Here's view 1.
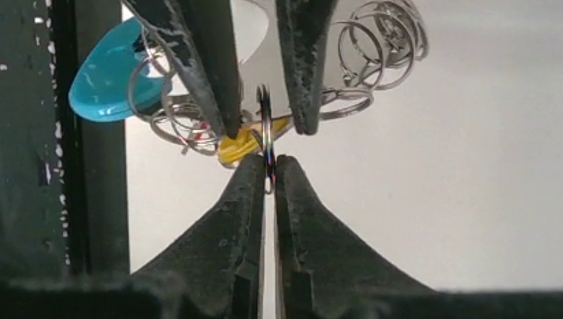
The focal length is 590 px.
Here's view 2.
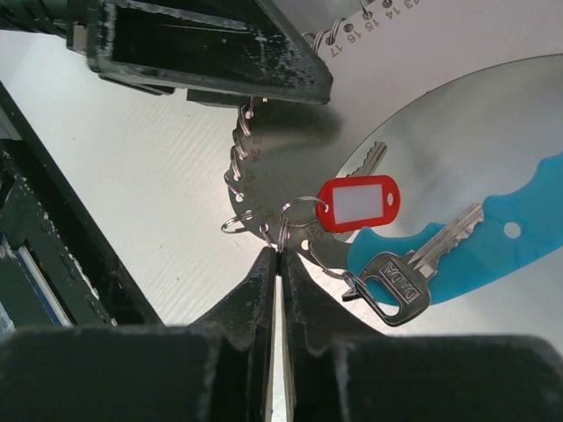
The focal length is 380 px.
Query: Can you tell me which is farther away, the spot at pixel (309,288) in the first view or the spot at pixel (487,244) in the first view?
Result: the spot at pixel (487,244) in the first view
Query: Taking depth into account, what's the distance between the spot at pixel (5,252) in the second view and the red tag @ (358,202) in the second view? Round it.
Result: around 35 cm
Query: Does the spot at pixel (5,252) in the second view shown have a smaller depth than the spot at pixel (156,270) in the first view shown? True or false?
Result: false
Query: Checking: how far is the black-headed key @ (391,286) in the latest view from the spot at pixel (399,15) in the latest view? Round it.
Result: around 12 cm
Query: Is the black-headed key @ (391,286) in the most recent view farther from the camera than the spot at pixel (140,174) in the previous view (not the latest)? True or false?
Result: false
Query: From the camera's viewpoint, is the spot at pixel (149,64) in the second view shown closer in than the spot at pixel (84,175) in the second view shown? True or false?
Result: true
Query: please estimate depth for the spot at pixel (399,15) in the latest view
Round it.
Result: around 17 cm
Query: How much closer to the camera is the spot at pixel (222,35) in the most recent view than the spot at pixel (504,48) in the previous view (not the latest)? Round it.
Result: 19 cm
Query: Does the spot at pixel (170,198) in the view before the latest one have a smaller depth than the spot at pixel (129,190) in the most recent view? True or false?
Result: false
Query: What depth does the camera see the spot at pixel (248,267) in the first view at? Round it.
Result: around 8 cm
